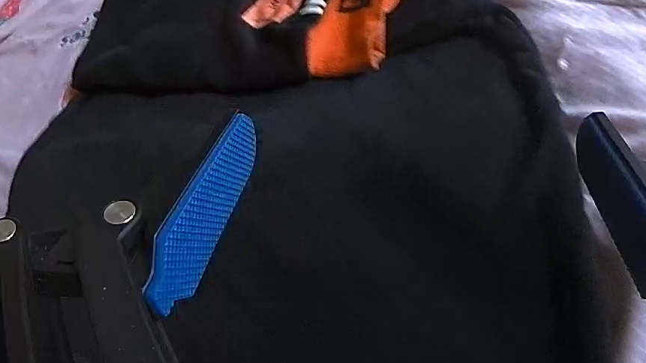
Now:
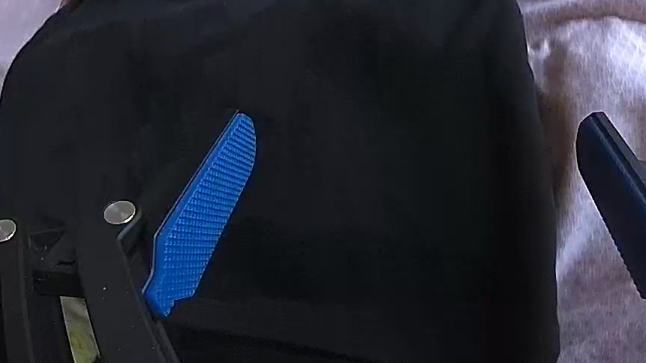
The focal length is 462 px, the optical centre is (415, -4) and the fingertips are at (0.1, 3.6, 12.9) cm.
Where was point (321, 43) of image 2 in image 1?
[363, 190]
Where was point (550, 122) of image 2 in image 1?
[608, 272]
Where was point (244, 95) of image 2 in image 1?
[279, 244]
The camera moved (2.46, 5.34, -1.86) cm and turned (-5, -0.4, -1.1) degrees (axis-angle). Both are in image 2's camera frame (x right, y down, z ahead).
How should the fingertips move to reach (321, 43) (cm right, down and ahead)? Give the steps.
Match in image 1: (363, 190)
Lens distortion: too large to triangulate
Estimated depth ≈ 24.4 cm
Right of the camera = (x − centre x) × depth ÷ focal length = (321 − 415) × 24.4 ÷ 462 = -5.0 cm
Down from the camera = (y − centre y) × depth ÷ focal length = (43 − (-4)) × 24.4 ÷ 462 = 2.5 cm
Offset = (right, down, depth) − fingertips = (-5.0, 2.5, 24.4) − (0.1, 3.6, 12.9) = (-5.1, -1.1, 11.5) cm
If I closed now, would that point be between the fingertips? no
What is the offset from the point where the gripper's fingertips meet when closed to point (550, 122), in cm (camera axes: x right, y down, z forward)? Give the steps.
Match in image 1: (608, 272)
Lens distortion: too large to triangulate
Estimated depth ≈ 19.0 cm
Right of the camera ≈ 5.9 cm
Down from the camera ≈ 5.5 cm
Offset = (right, down, depth) − fingertips = (5.9, 5.5, 19.0) − (0.1, 3.6, 12.9) = (5.8, 1.9, 6.1) cm
If I closed now, would that point be between the fingertips? no
